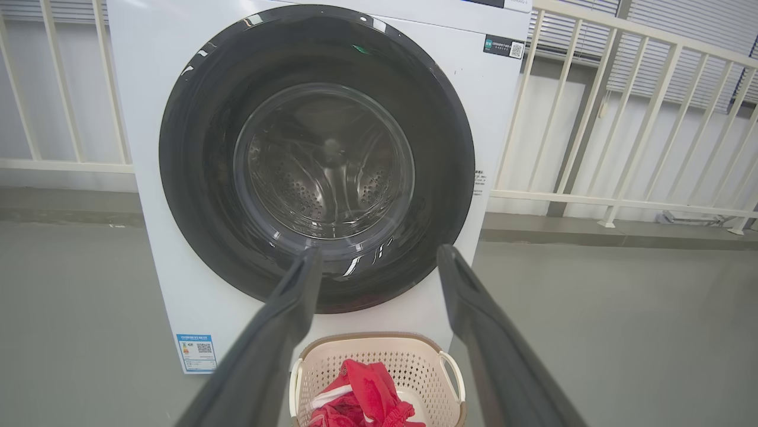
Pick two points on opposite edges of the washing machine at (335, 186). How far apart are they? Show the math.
Physical size ≈ 59.4 cm
Opposite edges: (138, 186), (490, 186)
Size in the image = 490 - 138 = 352 px
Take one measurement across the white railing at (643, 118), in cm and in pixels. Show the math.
Physical size ≈ 89.6 cm
Opposite edges: (623, 207), (663, 31)
Size in the image = sqrt((663 - 623)^2 + (207 - 31)^2) = 180 px
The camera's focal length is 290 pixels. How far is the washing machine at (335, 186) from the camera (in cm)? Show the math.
Depth = focal length * physical size / size in the image = 290 * 59.4 / 352 = 48.9 cm
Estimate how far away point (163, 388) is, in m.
0.600
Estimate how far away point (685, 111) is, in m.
1.463
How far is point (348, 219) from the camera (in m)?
0.554
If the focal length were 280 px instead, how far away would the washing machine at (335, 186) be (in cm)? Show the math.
Depth = focal length * physical size / size in the image = 280 * 59.4 / 352 = 47.2 cm
